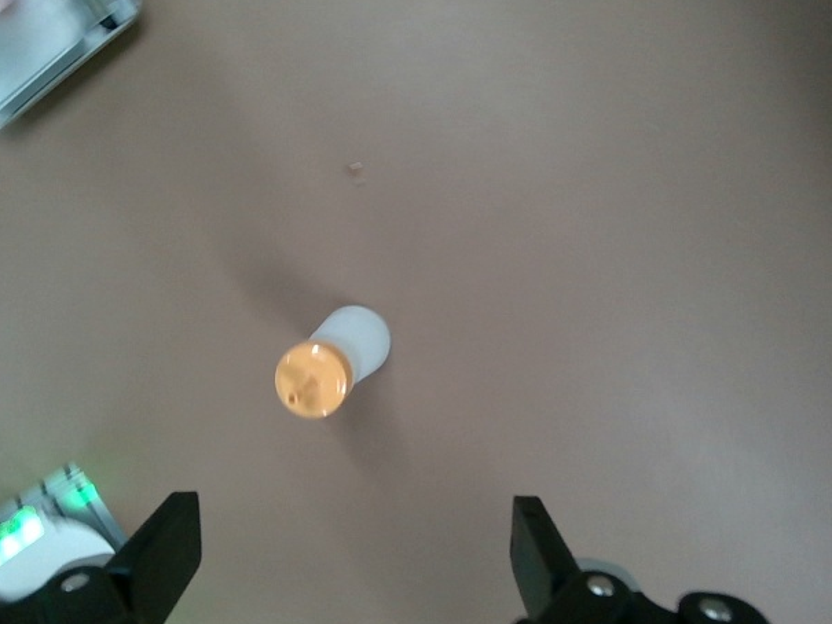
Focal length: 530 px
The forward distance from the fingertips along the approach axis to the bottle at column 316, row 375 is 21.6 cm.
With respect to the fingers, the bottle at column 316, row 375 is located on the left.
